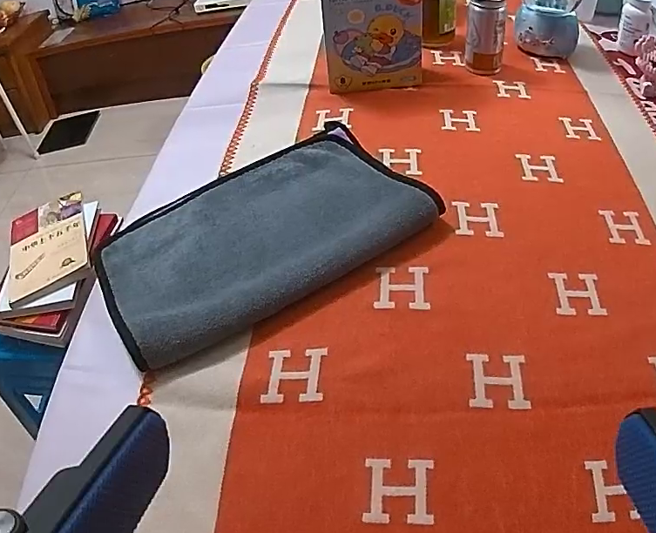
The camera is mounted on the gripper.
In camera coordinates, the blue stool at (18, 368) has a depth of 0.79m.
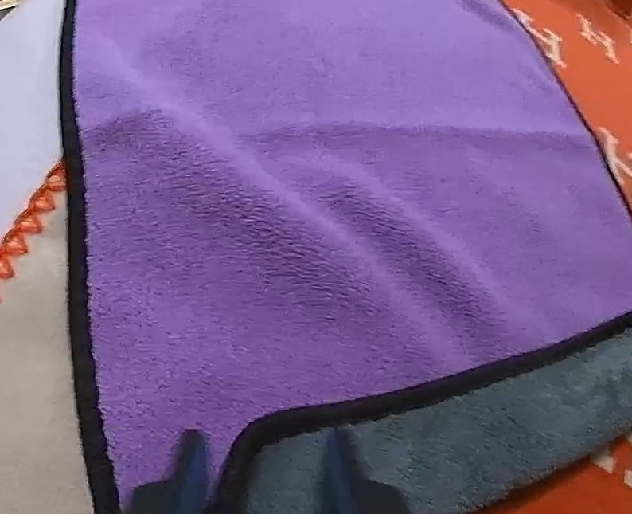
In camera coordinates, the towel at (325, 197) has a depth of 0.18m.
